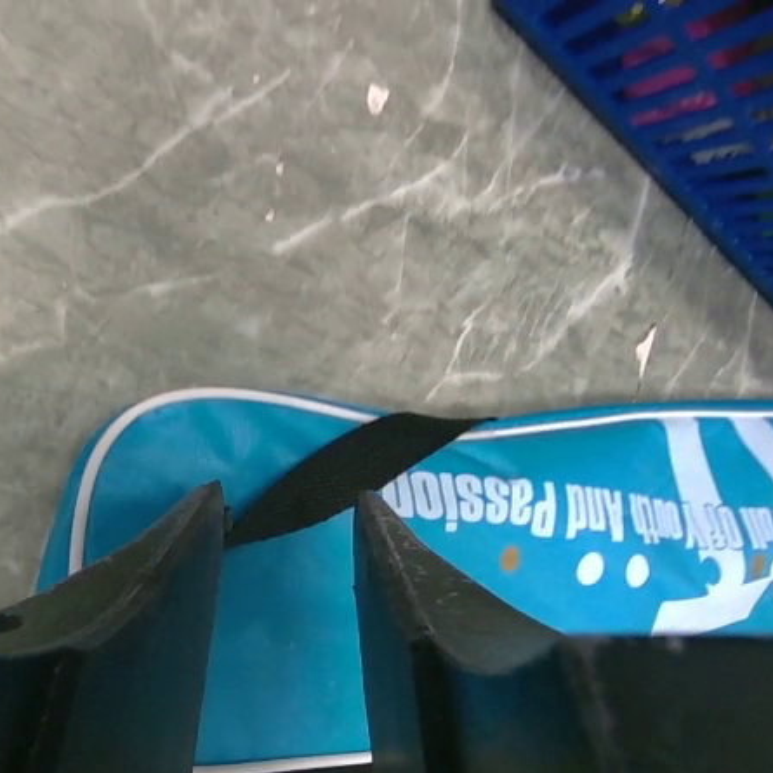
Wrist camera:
**I'm aiming for the black strap near [370, 455]: left or right from here?**
Right

**If the hand keeps moving straight where it points, how far until the fingertips are level with the black strap near [370, 455]? Answer in millimetres.**
41 millimetres

